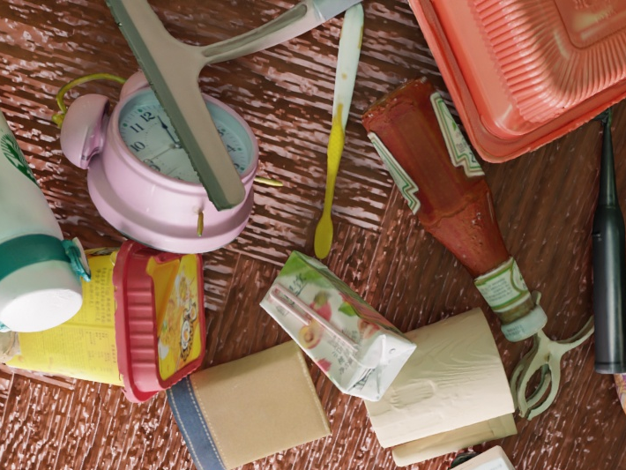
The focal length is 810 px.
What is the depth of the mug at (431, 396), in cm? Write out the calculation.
Edge pixels: (367, 414), (504, 368)
Actual size across the line of sight ≈ 11.3 cm
Size in pixels = √((504 - 367)² + (414 - 368)²) = 145 px
Distance = focal length · actual size / size in pixels = 810 · 11.3 / 145 = 63.1 cm
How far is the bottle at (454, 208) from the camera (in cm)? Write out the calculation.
Edge pixels: (389, 93), (531, 337)
Actual size across the line of sight ≈ 20.9 cm
Size in pixels = √((531 - 389)² + (337 - 93)²) = 282 px
Distance = focal length · actual size / size in pixels = 810 · 20.9 / 282 = 60.0 cm
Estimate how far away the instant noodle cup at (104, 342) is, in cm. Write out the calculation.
Edge pixels: (12, 338), (206, 338)
Actual size across the line of sight ≈ 14.3 cm
Size in pixels = 206 - 12 = 194 px
Distance = focal length · actual size / size in pixels = 810 · 14.3 / 194 = 59.7 cm
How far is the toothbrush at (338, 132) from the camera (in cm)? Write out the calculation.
Edge pixels: (356, 4), (319, 259)
Actual size across the line of sight ≈ 19.5 cm
Size in pixels = √((356 - 319)² + (259 - 4)²) = 258 px
Distance = focal length · actual size / size in pixels = 810 · 19.5 / 258 = 61.2 cm
